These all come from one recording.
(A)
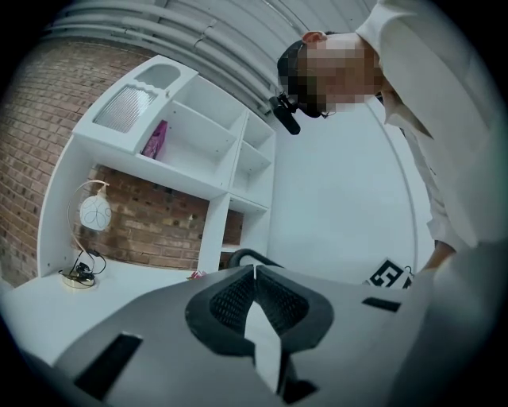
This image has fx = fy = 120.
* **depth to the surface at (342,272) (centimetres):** 47.7
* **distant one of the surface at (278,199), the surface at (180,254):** surface at (278,199)
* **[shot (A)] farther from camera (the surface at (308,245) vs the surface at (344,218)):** surface at (308,245)
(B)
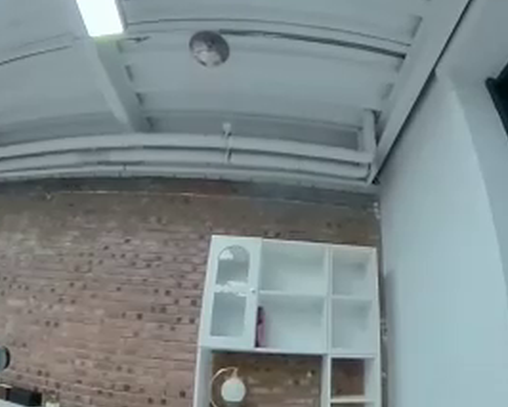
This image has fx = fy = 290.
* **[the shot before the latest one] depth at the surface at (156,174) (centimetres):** 42.5
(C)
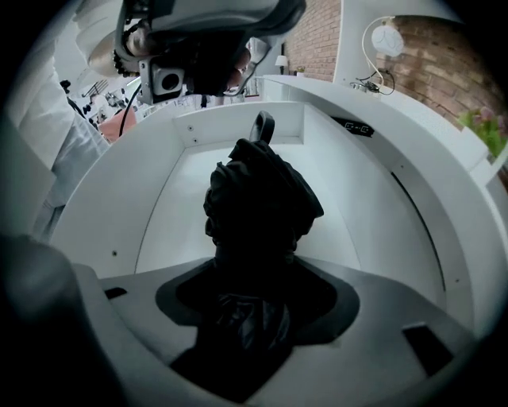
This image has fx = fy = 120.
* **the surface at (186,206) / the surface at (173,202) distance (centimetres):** 3.3
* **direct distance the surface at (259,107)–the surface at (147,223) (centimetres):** 31.1
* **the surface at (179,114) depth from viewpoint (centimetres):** 23.8
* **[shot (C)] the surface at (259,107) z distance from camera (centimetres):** 22.2
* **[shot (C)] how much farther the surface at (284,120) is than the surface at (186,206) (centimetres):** 6.9
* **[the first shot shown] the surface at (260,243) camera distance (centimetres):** 69.3
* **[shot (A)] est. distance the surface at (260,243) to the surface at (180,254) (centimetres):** 49.8
